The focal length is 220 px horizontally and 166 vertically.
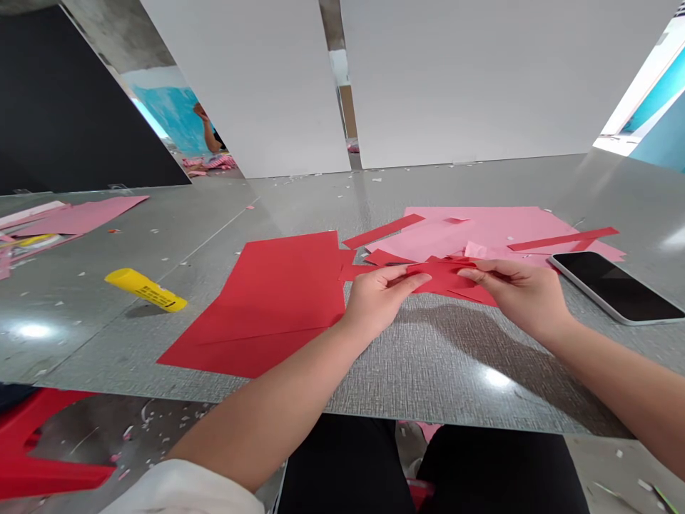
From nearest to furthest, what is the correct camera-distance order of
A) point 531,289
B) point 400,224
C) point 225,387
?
point 531,289 < point 225,387 < point 400,224

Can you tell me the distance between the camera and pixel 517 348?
0.240 metres

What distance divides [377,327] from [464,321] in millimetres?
146

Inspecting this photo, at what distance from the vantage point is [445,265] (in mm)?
226

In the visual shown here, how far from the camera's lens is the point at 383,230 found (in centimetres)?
49.4

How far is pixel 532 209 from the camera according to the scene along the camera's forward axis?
463mm

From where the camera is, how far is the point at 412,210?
0.547 m

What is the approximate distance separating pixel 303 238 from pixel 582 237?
0.551 m

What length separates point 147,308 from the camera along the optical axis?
16.47 inches

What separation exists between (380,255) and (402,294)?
0.205 meters

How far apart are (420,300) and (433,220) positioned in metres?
0.276

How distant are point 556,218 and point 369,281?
0.481 metres

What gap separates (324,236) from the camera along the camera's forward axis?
512 millimetres

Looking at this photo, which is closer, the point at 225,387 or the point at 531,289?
the point at 531,289

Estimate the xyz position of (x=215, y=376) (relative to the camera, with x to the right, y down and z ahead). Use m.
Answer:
(-0.151, 0.191, 0.285)

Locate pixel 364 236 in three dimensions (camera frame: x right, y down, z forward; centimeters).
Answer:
(5.2, -5.9, 48.7)

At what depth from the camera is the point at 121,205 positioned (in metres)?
0.891

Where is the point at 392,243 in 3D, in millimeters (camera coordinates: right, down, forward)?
(102, -37, 443)

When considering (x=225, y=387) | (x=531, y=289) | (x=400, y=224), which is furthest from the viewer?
(x=400, y=224)

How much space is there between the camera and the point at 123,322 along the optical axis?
39.9cm

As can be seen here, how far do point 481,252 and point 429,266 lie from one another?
216mm

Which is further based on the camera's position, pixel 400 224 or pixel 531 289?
pixel 400 224

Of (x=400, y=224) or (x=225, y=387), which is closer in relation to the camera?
(x=225, y=387)
